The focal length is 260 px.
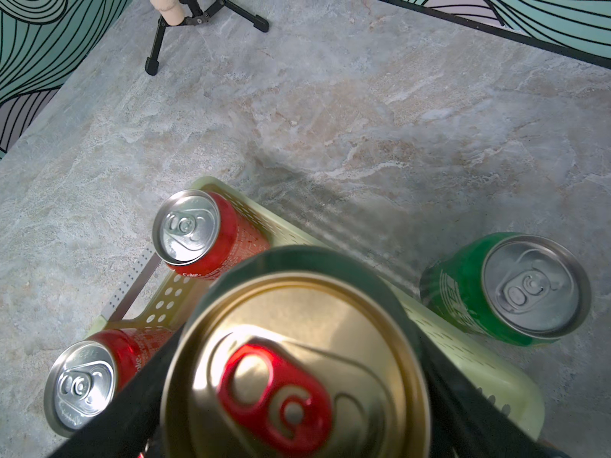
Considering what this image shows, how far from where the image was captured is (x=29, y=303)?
1.016ft

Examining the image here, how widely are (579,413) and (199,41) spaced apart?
61.3 centimetres

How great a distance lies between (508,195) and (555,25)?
199mm

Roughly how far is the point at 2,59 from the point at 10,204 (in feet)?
0.723

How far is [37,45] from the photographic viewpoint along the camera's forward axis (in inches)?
16.12

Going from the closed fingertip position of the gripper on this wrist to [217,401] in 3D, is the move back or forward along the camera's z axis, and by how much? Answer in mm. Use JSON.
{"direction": "back", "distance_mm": 33}

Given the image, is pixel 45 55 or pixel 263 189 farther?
pixel 45 55

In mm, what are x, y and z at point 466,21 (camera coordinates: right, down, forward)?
(206, -251, 340)

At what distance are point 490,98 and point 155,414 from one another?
1.331ft

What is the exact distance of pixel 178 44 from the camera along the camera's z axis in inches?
16.65

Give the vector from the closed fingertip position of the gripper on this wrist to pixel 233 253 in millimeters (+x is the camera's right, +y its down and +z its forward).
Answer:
(-53, -31, 108)

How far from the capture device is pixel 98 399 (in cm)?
15.7

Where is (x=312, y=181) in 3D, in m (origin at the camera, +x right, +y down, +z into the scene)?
(0.008, -0.054, 0.310)

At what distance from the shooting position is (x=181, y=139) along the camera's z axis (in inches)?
14.08

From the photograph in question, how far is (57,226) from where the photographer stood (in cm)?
34.1

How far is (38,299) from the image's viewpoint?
1.019 feet

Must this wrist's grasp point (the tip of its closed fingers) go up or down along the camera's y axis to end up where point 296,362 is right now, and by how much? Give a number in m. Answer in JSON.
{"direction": "up", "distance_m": 0.019}

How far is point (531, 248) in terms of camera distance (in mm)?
158

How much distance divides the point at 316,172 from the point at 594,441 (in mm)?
317

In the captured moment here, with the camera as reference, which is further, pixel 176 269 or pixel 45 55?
pixel 45 55

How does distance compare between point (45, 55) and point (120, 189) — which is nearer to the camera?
point (120, 189)

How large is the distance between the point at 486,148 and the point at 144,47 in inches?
21.65

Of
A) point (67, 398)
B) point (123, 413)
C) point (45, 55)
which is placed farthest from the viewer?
point (45, 55)

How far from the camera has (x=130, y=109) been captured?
0.393 m

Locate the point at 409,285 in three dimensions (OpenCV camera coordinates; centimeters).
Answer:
(10.2, 5.2, 26.2)

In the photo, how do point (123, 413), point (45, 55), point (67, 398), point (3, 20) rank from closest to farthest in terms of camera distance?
point (123, 413)
point (67, 398)
point (3, 20)
point (45, 55)

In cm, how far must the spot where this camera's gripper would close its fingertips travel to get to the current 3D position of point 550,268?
15.8
